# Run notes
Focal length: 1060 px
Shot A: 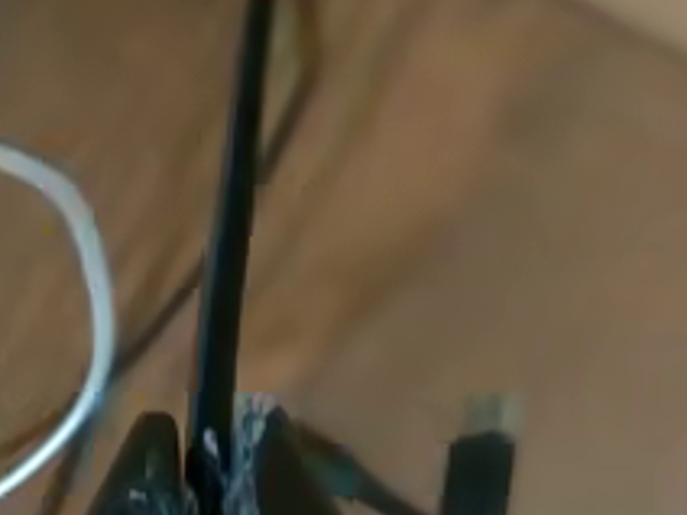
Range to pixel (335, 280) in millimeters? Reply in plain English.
I'd say 337 mm.
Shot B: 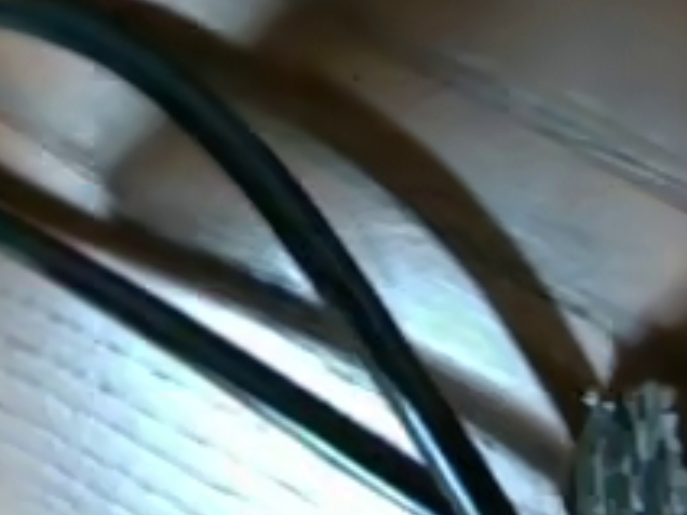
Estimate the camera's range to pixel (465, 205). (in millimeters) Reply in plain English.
It's roughly 98 mm from the lens.
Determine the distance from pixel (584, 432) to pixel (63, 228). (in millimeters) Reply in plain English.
Roughly 57 mm in a straight line.
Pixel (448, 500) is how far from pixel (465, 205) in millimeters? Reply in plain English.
Roughly 31 mm.
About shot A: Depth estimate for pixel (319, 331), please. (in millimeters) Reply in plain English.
Maybe 334 mm.
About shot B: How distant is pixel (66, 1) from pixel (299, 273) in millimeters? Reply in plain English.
Looks like 36 mm.
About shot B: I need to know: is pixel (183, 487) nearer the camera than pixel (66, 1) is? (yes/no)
No
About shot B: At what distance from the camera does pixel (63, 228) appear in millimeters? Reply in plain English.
114 mm or so.
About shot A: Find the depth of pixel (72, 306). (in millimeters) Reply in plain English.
Depth: 337 mm.
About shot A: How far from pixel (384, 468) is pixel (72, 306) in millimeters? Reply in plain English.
Approximately 109 mm.
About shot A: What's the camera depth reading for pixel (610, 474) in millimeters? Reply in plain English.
Pixel (610, 474) sits about 326 mm away.
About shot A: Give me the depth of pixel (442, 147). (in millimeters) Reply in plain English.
That's 344 mm.
